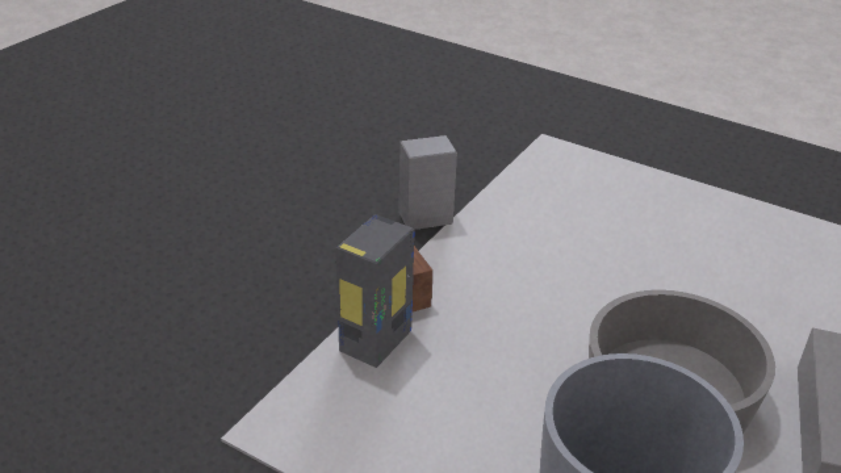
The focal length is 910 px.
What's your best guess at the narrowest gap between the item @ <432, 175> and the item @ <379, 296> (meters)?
0.088 m
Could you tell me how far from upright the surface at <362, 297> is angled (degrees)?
0 degrees
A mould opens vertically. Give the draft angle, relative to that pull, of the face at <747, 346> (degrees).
7 degrees
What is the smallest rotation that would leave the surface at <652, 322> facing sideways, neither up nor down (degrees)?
8 degrees
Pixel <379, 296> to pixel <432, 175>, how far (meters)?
0.136 m
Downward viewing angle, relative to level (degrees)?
36 degrees
